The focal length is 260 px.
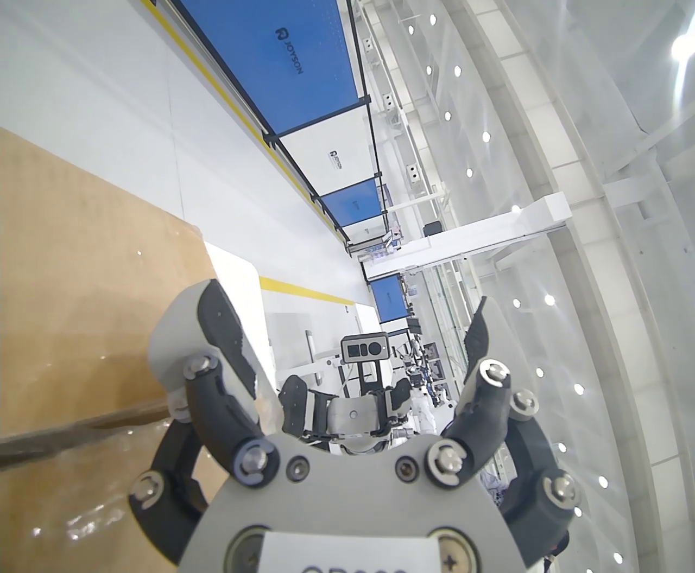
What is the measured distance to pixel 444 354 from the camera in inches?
324.91

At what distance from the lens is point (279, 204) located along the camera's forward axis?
266.8cm

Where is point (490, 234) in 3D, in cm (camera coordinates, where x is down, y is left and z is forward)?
(-130.0, -339.8, 645.1)

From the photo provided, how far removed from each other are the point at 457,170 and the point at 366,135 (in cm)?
622.9

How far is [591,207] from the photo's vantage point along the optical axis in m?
5.919

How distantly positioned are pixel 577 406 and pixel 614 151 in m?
6.353

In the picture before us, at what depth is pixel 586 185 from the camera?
6.007 metres

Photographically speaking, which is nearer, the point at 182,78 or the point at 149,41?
the point at 149,41

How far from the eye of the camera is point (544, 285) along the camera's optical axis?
7143mm

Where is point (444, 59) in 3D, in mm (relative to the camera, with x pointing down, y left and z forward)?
(-6575, -2576, 7157)

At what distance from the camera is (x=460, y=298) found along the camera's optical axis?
8449 millimetres

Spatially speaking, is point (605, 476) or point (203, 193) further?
point (605, 476)

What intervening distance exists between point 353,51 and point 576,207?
658.6 centimetres

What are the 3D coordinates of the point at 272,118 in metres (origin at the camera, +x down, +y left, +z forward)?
(-1.647, 0.803, 2.471)

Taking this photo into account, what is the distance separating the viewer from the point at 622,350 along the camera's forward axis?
18.082ft

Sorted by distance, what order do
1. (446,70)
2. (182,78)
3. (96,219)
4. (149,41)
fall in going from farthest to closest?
(446,70), (182,78), (149,41), (96,219)

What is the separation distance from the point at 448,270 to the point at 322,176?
615.8 cm

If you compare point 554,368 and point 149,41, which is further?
point 554,368

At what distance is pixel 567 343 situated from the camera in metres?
6.708

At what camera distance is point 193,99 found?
1.561 meters

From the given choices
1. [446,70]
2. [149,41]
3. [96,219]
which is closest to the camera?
[96,219]

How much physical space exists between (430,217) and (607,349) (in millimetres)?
5763

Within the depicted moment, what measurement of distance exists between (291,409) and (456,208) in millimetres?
8908
